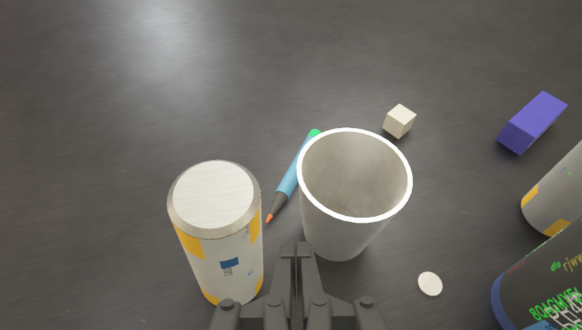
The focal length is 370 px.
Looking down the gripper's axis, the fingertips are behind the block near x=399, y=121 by 24.9 cm.
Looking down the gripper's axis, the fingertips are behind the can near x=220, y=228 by 2.7 cm.
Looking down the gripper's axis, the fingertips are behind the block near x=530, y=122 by 24.7 cm.
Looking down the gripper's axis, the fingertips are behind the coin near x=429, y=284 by 13.4 cm.
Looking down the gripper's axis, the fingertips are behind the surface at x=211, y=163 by 5.9 cm.
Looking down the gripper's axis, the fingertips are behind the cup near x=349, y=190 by 17.2 cm.
